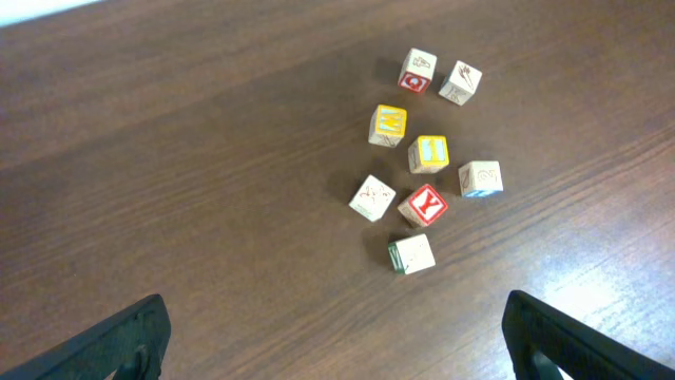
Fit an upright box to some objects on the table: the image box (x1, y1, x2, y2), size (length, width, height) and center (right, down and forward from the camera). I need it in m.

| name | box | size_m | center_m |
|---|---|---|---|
| wooden alphabet block | [388, 234, 436, 274] | [0.034, 0.031, 0.032] | [0.068, 0.063, 0.330] |
| wooden alphabet block | [349, 175, 396, 222] | [0.034, 0.032, 0.032] | [0.033, 0.011, 0.339] |
| wooden alphabet block | [398, 184, 448, 227] | [0.035, 0.034, 0.031] | [0.083, 0.018, 0.344] |
| wooden alphabet block | [408, 136, 449, 174] | [0.033, 0.031, 0.031] | [0.093, -0.033, 0.359] |
| wooden alphabet block | [368, 104, 407, 148] | [0.034, 0.033, 0.032] | [0.050, -0.065, 0.361] |
| wooden alphabet block | [459, 160, 503, 197] | [0.033, 0.032, 0.031] | [0.149, -0.009, 0.361] |
| wooden alphabet block | [399, 49, 437, 93] | [0.033, 0.032, 0.032] | [0.087, -0.132, 0.384] |
| wooden alphabet block | [439, 61, 482, 106] | [0.034, 0.032, 0.032] | [0.137, -0.118, 0.387] |

